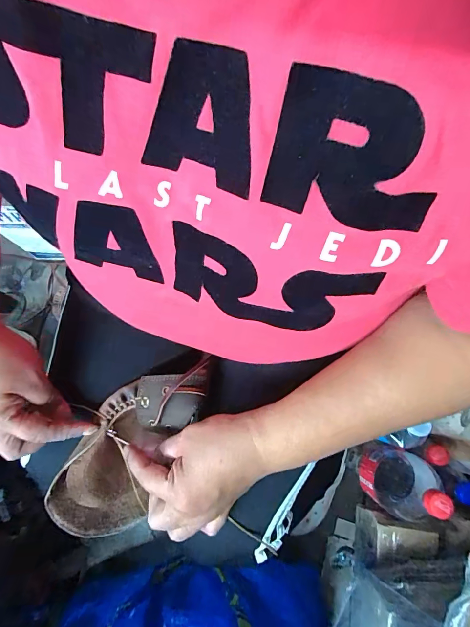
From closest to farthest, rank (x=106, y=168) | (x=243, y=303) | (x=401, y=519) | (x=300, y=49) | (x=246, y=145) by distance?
1. (x=300, y=49)
2. (x=246, y=145)
3. (x=106, y=168)
4. (x=243, y=303)
5. (x=401, y=519)

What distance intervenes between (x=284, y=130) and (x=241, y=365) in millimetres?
252

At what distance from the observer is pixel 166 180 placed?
0.554 feet

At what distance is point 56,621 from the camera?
608 mm

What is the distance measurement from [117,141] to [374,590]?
21.40 inches

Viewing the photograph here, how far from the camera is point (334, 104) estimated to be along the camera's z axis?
12.7 cm

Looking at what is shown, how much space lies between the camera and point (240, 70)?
134mm

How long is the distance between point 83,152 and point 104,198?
2.2 cm

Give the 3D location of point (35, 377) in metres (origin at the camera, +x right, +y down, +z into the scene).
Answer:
(-0.167, 0.054, 0.289)

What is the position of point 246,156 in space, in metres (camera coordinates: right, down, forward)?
(0.005, -0.067, 0.148)

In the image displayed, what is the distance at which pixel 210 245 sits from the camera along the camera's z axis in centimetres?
17.5

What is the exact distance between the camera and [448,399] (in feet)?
0.752

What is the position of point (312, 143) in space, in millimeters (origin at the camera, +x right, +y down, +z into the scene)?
(31, -67, 135)

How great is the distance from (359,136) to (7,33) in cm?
14.5

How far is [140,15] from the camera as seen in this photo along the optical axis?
13.2 cm

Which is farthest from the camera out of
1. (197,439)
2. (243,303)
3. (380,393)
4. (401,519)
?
(401,519)

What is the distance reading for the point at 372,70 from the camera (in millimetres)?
117

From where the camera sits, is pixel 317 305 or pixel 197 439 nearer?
pixel 317 305

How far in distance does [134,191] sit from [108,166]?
0.016m

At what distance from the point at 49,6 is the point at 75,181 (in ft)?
0.214

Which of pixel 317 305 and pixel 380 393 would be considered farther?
pixel 380 393

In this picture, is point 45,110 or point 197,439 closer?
point 45,110

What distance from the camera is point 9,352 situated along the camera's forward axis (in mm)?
279
